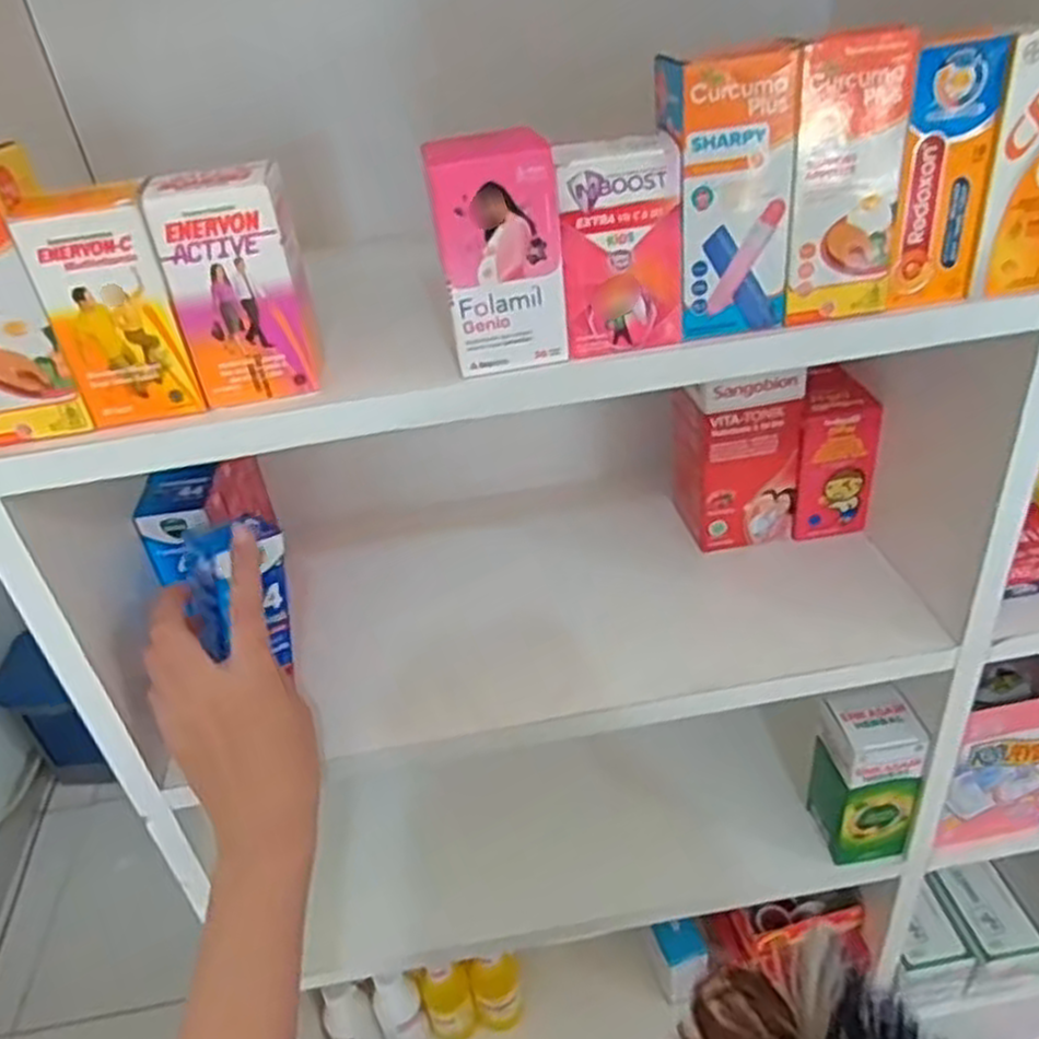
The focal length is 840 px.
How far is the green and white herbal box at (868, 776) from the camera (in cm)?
59.8
